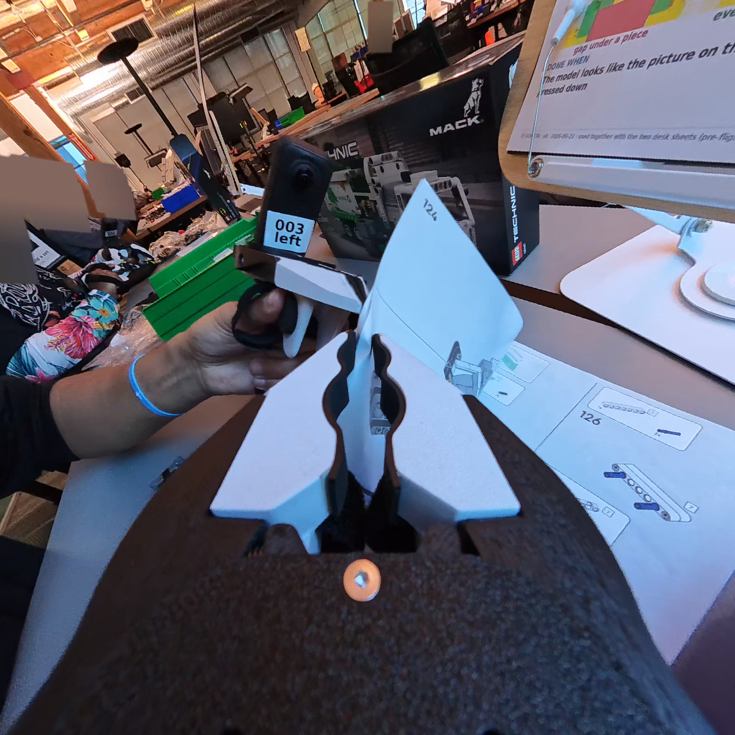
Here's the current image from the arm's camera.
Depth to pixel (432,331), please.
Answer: About 18.5 cm.
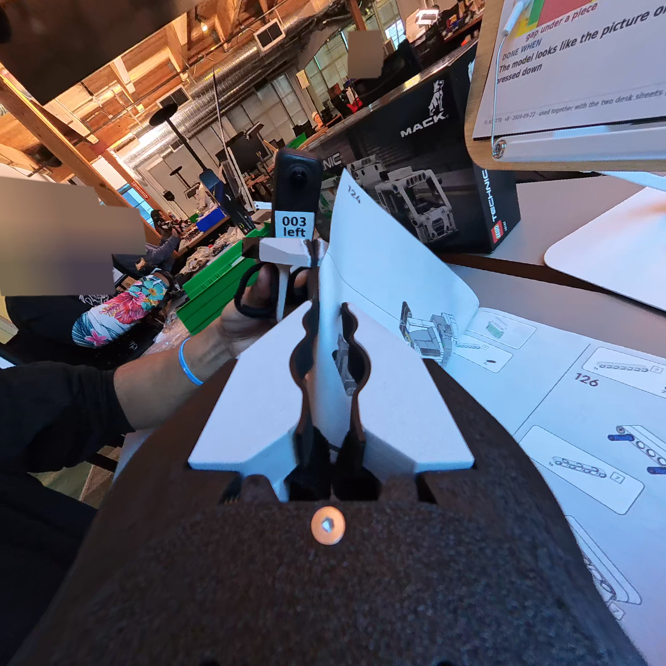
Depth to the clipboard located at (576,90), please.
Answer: About 16.4 cm.
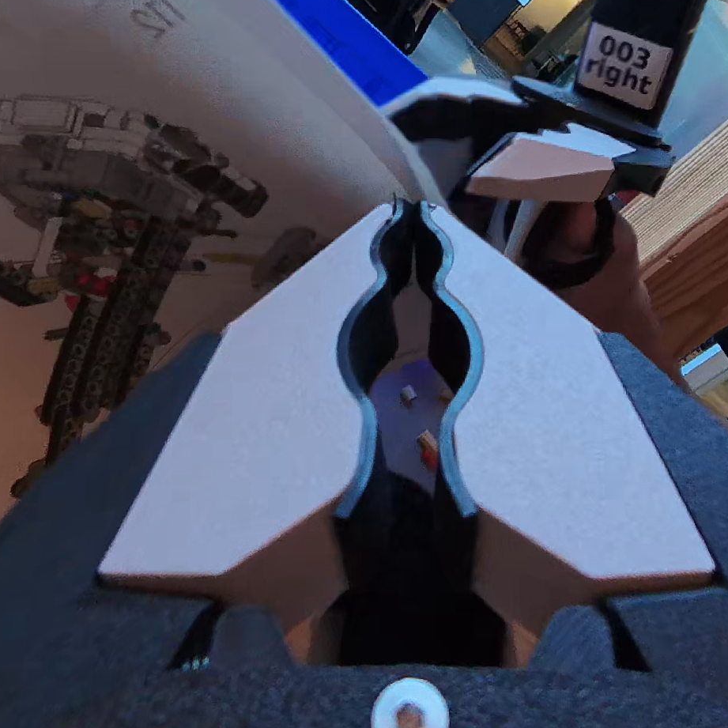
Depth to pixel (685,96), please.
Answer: About 374.6 cm.
